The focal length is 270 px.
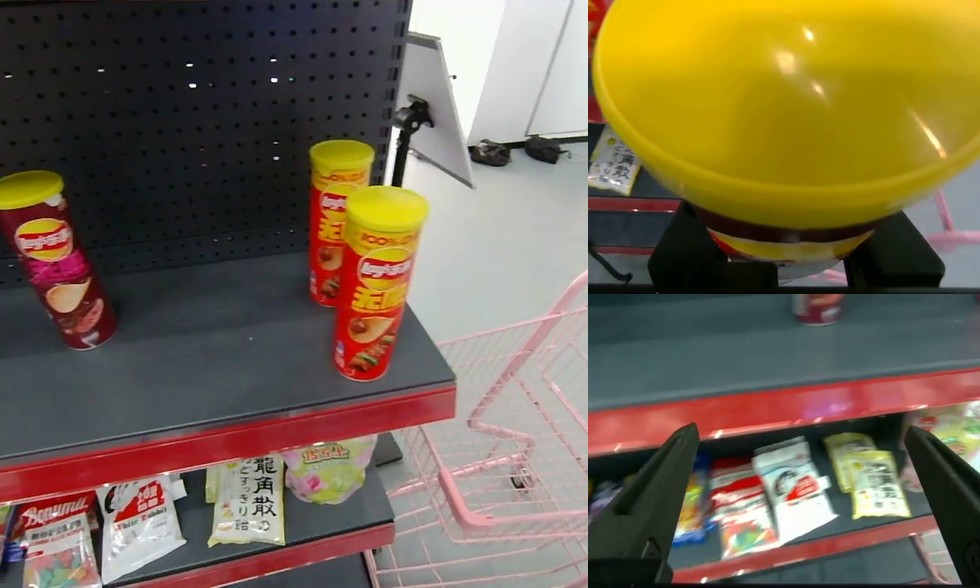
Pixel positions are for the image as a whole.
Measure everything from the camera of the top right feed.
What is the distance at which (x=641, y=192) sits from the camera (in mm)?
694

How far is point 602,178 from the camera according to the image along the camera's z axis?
673 millimetres

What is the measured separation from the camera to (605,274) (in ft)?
3.141

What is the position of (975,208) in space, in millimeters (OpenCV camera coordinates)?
(982, 320, 1497)

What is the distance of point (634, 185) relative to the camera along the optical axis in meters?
0.697

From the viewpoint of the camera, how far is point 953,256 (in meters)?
1.318

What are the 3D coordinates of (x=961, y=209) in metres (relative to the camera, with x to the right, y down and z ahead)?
(0.901, 0.321, 1.473)

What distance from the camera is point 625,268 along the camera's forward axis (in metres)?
0.977

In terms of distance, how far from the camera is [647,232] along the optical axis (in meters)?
1.004

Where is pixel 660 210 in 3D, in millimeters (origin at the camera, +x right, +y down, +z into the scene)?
(-344, 179, 715)

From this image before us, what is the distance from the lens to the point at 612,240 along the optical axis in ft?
3.189

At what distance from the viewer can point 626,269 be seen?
38.41 inches
